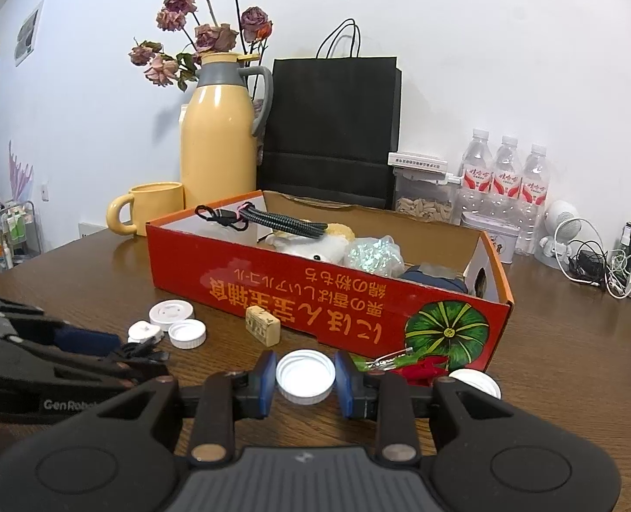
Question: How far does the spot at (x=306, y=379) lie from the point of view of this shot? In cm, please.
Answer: ~11.9 centimetres

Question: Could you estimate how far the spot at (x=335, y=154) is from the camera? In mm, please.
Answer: ~576 millimetres

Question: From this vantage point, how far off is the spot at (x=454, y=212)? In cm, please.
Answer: ~58.2 centimetres

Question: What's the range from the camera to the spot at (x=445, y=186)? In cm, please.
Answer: ~50.0 centimetres

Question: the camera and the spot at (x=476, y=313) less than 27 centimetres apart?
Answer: yes

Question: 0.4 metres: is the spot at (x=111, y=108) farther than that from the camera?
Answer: yes

